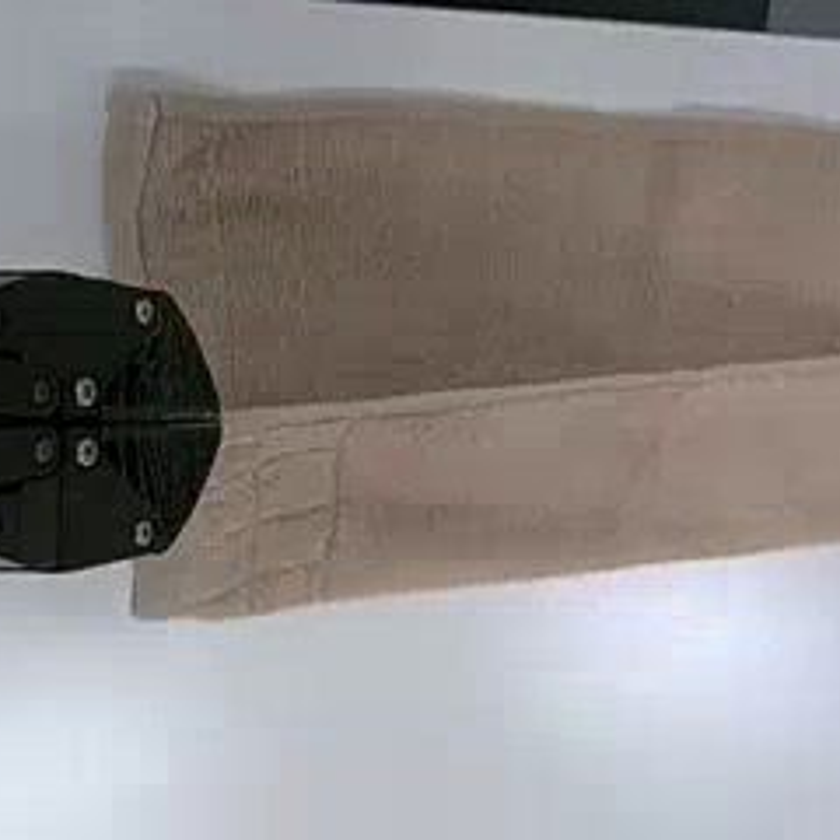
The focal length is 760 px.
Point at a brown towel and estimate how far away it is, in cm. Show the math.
Pixel: (607, 341)
Opposite edges: (654, 117), (654, 558)
Apparent size = 558 - 117 = 441 px
Actual size ≈ 21.4 cm
Distance = focal length · actual size / apparent size = 760 · 21.4 / 441 = 36.9 cm
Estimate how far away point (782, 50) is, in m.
0.340
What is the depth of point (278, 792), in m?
0.362
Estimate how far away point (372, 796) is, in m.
0.381
